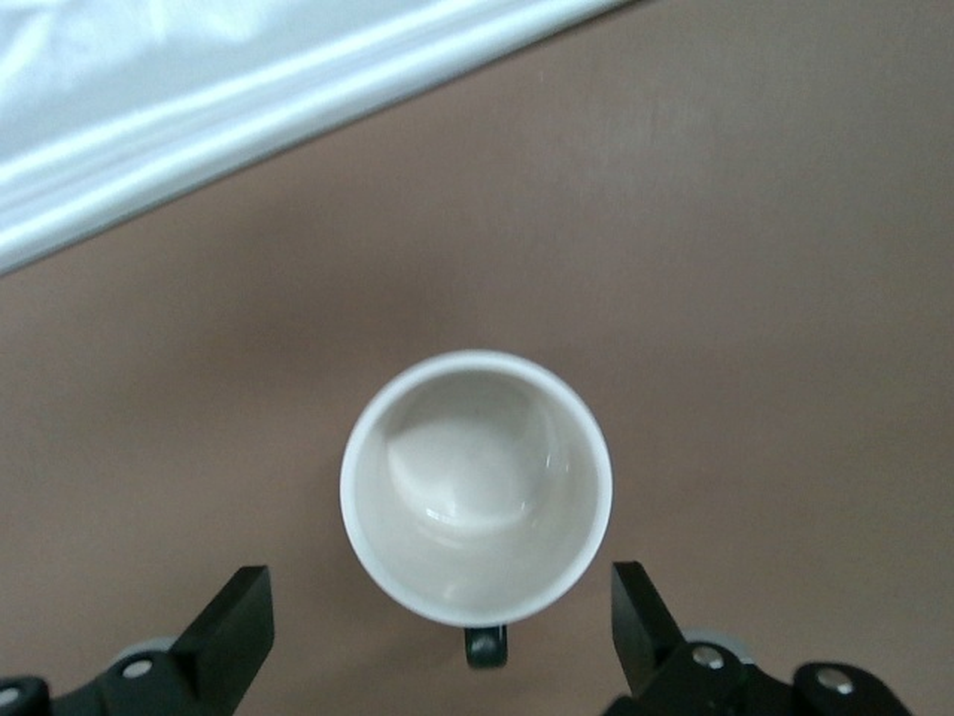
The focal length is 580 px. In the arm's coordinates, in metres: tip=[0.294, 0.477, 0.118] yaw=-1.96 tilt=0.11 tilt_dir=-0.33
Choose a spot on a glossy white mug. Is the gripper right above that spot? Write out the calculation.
Glossy white mug: at (477, 484)
Where the gripper would land: (458, 480)
Error right in the picture ≈ 0.010 m
Error up in the picture ≈ -0.003 m
Picture right, in the arm's axes = (cos(yaw), sin(yaw)) = (cos(-1.96), sin(-1.96)) = (-0.379, -0.925)
Picture up, in the arm's axes = (-sin(yaw), cos(yaw)) = (0.925, -0.379)
Move = error right * picture right + error up * picture up = 0.010 * (-0.379, -0.925) + (-0.003) * (0.925, -0.379) = (-0.007, -0.008) m
Goal = tip + move = (0.294, 0.477) + (-0.007, -0.008) = (0.287, 0.469) m
Distance to move = sqrt((-0.007)^2 + (-0.008)^2) = 0.011 m
Lined up (within 0.02 m)? 0.011 < 0.02, so yes
